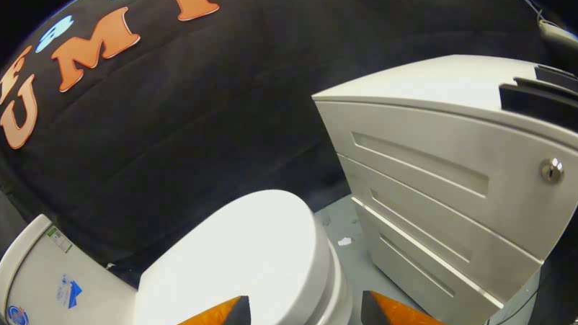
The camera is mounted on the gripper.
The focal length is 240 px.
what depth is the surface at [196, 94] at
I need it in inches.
33.6 inches
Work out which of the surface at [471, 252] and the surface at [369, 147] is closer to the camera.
the surface at [471, 252]
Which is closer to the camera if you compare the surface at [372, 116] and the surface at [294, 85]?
the surface at [372, 116]
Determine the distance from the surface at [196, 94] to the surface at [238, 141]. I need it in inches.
11.6 inches
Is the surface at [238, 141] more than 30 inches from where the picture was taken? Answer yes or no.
yes
